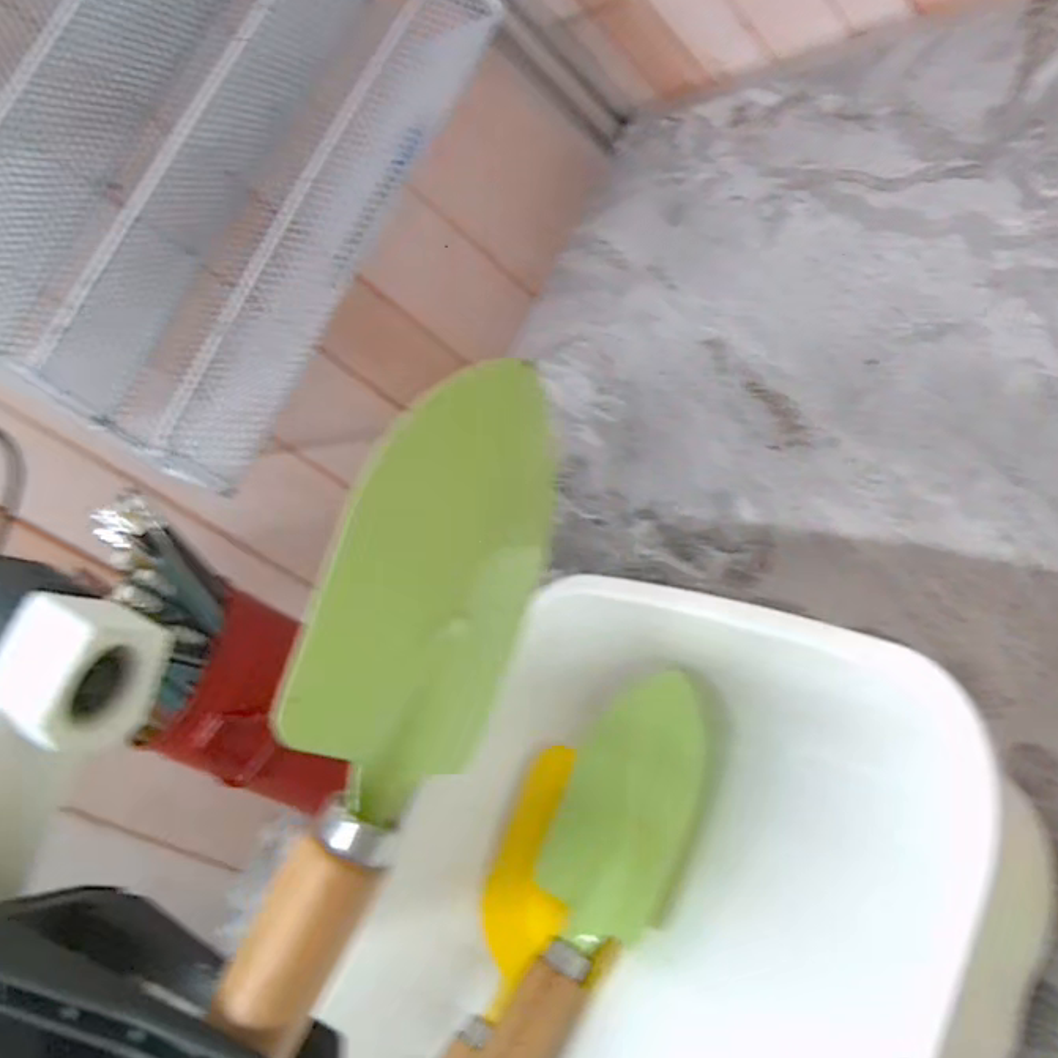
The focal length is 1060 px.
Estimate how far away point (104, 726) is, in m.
0.251
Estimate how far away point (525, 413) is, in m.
0.257
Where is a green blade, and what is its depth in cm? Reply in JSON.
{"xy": [439, 551], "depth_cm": 24.2}
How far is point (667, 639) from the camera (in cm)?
39.9
